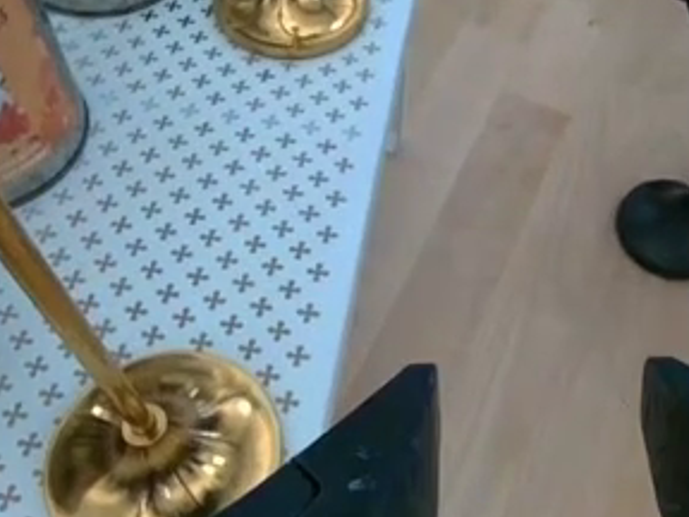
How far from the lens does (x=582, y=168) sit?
0.472 metres

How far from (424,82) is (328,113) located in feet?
0.693

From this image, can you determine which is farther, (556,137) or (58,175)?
(556,137)

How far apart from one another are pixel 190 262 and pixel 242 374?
0.051 m

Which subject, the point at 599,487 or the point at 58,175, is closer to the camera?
the point at 58,175

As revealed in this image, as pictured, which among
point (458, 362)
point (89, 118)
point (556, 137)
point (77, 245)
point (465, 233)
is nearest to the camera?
point (77, 245)

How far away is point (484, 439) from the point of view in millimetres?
385

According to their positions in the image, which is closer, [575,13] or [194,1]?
[194,1]

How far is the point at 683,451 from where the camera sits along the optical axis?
0.280ft

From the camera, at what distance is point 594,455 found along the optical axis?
37.9cm

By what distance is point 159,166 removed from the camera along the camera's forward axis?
0.302 meters

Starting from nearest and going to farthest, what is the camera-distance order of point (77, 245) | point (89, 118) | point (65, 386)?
point (65, 386) < point (77, 245) < point (89, 118)

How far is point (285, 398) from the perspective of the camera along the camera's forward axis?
254mm

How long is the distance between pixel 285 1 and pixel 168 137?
7.8 cm

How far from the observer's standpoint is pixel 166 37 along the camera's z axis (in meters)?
0.337

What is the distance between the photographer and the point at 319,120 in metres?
0.313

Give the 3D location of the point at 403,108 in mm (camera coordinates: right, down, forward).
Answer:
(39, -96, 496)

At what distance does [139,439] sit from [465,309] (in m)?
0.237

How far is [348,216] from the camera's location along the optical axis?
28.9cm

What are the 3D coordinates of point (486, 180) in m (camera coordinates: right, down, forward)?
(0.088, -0.048, 0.468)

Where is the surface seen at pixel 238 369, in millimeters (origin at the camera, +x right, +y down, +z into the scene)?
(-32, 35, 251)

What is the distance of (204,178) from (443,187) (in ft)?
0.658

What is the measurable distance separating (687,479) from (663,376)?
0.014m
